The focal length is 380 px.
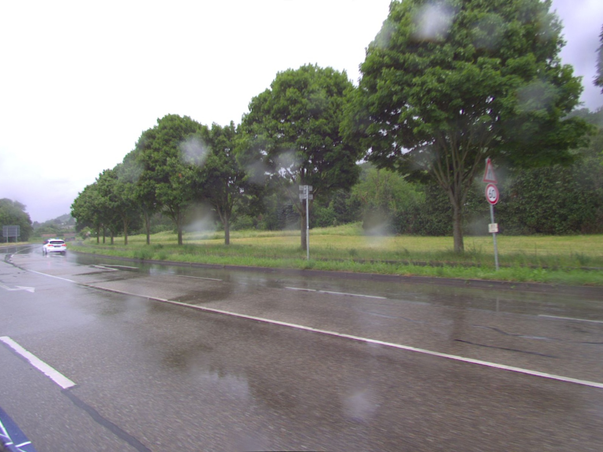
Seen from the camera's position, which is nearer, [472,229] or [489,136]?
[489,136]

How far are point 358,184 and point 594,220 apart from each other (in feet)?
97.3

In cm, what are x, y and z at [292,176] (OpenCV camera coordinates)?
(-54, -272, 2112)

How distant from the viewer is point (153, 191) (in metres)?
34.5

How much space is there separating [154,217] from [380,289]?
37358 mm

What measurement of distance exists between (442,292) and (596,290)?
11.7ft

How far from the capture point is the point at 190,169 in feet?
92.9

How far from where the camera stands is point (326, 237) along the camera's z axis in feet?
185

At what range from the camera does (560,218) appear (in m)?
39.1

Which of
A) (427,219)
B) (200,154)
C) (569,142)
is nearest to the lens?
(569,142)

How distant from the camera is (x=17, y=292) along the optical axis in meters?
10.4

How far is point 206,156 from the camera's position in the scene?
1053 inches

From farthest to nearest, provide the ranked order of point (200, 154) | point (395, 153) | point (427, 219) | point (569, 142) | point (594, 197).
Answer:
point (427, 219) → point (594, 197) → point (200, 154) → point (395, 153) → point (569, 142)

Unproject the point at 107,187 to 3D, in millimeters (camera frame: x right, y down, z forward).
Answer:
(-25914, -4957, 49369)

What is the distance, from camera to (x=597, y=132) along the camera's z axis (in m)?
14.8

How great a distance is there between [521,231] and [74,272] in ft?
135

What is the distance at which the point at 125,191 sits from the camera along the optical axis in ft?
141

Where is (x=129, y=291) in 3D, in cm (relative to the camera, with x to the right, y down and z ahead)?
(-490, 180, 1053)

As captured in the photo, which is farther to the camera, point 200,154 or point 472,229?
point 472,229

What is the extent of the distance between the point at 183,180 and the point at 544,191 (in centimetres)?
3668

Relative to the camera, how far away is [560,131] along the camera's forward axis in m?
13.3

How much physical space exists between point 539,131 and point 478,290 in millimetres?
6631

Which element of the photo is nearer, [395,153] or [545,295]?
[545,295]
